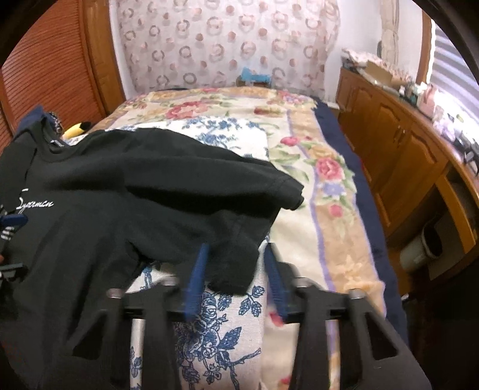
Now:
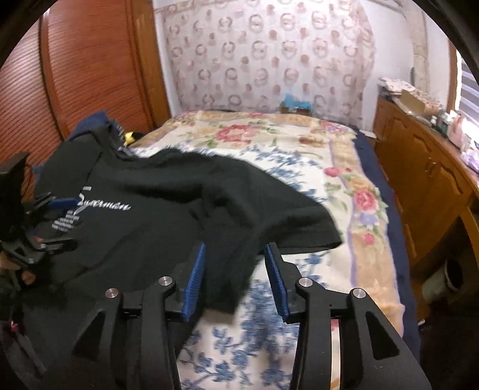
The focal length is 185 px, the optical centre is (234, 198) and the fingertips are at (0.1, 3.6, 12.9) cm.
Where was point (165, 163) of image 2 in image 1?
[88, 149]
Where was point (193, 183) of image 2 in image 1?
[114, 167]
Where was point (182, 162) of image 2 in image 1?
[104, 144]
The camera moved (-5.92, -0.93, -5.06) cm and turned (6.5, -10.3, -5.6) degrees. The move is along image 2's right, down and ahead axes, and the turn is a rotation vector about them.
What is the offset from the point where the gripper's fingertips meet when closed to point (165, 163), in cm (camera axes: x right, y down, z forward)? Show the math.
Match in image 1: (88, 149)
Lens distortion: too large to triangulate
Estimated depth ~ 32.3 cm
Right of the camera ~ -13.0 cm
Down from the camera ~ -6.6 cm
Offset = (right, down, depth) - fingertips = (-13.0, -6.6, 32.3) - (0.1, 3.6, 12.9) = (-13.1, -10.2, 19.4) cm
Would the fingertips close on that exact spot? no
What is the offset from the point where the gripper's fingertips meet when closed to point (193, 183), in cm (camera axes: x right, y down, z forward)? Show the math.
Match in image 1: (114, 167)
Lens distortion: too large to triangulate
Estimated depth ~ 24.6 cm
Right of the camera = (x - centre x) * depth / focal length = (193 - 234) * 24.6 / 185 = -5.5 cm
Down from the camera = (y - centre y) * depth / focal length = (183 - 198) * 24.6 / 185 = -2.0 cm
Offset = (right, down, depth) - fingertips = (-5.5, -2.0, 24.6) - (0.1, 3.6, 12.9) = (-5.6, -5.6, 11.7) cm
Would the fingertips close on that exact spot? no
